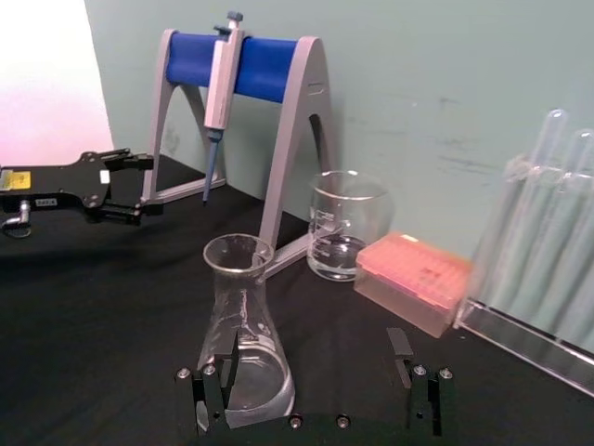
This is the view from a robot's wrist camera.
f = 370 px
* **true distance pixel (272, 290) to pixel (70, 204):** 0.237 metres
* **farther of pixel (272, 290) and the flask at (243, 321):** pixel (272, 290)
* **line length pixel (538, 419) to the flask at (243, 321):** 0.263 metres
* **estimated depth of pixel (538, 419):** 0.302 metres
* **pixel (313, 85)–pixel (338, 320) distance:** 0.259 metres
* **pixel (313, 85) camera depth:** 0.403 metres
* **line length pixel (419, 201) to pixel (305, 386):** 0.260 metres
